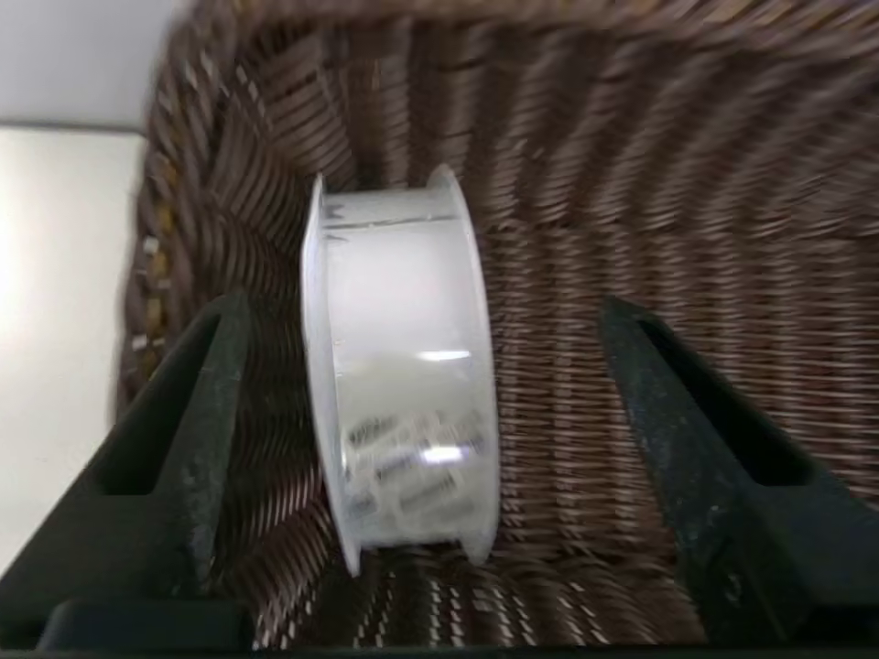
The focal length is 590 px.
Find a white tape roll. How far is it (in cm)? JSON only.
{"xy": [394, 366], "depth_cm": 12.6}
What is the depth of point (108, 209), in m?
0.25
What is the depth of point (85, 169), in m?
0.26
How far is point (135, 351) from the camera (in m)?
0.14
